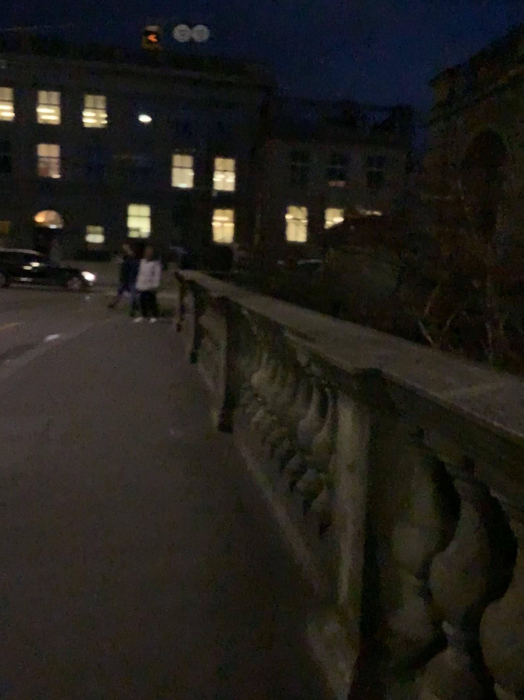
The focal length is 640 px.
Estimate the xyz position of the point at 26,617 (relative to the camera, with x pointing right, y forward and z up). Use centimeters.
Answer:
(-85, 230, -97)

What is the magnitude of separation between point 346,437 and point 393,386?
0.28 meters

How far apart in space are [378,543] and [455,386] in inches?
26.6

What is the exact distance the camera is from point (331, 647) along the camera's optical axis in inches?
80.1

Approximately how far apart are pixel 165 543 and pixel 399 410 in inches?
64.4

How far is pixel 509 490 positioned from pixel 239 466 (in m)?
2.87

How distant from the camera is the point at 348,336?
2.08 m

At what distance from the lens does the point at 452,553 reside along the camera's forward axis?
154 centimetres

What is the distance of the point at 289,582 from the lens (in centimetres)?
258

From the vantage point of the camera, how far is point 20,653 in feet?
6.89

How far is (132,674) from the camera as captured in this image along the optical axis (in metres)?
2.00

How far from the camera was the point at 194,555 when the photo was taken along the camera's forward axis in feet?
9.19

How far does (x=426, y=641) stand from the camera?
1.75m

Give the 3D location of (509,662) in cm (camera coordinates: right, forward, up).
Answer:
(51, 129, -64)

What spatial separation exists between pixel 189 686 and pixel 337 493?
0.75 metres

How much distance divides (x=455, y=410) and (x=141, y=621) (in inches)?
61.9

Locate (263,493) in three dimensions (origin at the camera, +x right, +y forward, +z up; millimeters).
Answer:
(7, 3441, -778)

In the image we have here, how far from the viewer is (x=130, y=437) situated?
459 cm
